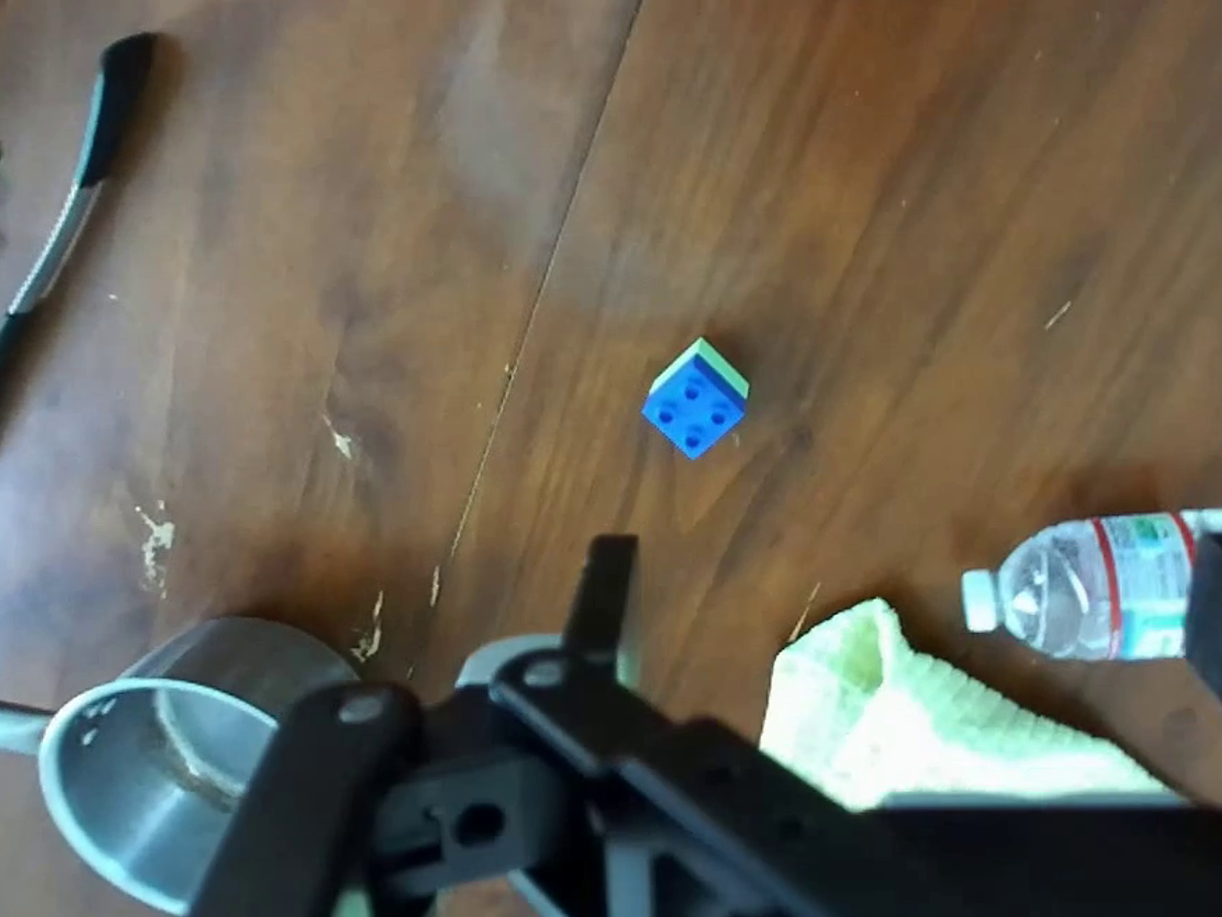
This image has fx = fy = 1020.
Do you know how wide the block is? In cm, please. Round it. Number only. -> 4
What is the direct line distance between the block at [697, 406] and the bottle at [1143, 581]? In cm, please. Round it. Number only. -> 21
